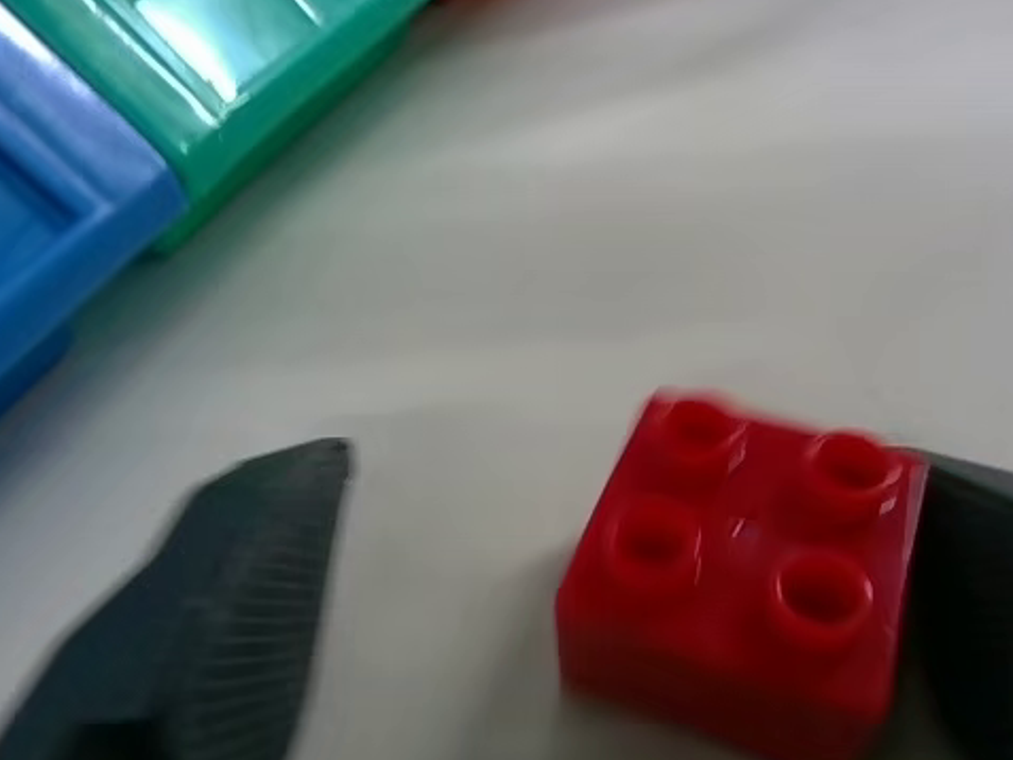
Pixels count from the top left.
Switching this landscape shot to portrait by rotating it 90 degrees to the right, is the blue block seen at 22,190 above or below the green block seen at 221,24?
Above
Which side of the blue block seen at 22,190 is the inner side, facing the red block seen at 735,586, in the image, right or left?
Right
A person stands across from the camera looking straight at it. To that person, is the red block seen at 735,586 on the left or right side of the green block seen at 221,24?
Left
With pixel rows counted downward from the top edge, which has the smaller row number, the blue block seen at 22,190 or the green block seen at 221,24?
The green block
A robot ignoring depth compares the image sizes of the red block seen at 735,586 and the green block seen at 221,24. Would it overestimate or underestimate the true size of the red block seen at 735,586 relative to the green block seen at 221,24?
Overestimate
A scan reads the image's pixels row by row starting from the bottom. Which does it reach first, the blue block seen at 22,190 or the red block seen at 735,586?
The red block
